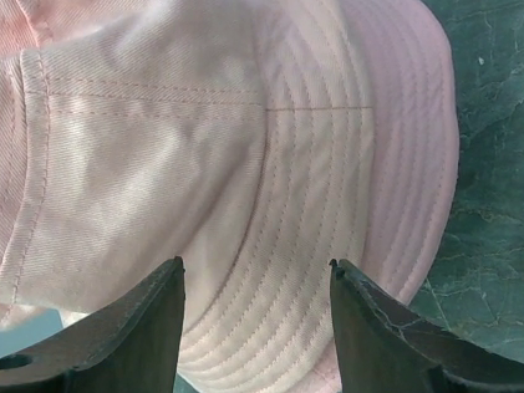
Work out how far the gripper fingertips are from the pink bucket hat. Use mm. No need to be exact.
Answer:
approx 70 millimetres
